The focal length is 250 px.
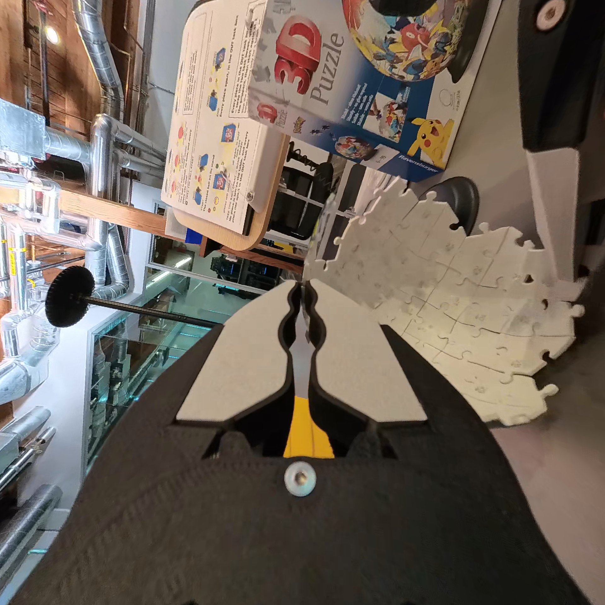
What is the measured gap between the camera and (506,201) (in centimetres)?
17.5

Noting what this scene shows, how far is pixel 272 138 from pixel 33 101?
4.077 meters

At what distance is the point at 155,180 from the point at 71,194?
179.7 cm

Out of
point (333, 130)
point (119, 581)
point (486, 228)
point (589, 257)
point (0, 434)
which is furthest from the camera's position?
point (0, 434)

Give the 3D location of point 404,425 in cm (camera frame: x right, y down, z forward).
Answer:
(2.5, 3.0, 6.2)

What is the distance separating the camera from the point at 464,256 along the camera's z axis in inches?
6.39

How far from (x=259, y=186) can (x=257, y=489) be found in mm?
327

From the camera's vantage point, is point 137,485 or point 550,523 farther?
point 550,523

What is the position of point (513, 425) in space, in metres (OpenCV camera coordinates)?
(0.089, 0.052, 0.107)

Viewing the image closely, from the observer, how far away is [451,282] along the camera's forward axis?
0.170 meters

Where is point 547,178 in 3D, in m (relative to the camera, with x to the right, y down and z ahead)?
(0.090, -0.046, 0.093)

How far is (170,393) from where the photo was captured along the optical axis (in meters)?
0.069

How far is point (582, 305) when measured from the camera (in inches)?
4.81

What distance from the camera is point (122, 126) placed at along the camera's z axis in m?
2.637

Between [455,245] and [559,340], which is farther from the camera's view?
[455,245]

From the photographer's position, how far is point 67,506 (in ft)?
12.155

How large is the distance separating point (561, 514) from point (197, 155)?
20.21 inches

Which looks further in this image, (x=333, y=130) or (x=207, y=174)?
(x=207, y=174)

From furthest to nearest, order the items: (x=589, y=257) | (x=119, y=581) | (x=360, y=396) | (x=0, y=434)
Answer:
(x=0, y=434)
(x=589, y=257)
(x=360, y=396)
(x=119, y=581)

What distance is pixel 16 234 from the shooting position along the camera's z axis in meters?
2.203

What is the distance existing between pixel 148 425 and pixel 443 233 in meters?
0.183

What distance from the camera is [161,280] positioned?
4.781 meters

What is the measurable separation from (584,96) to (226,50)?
431 mm
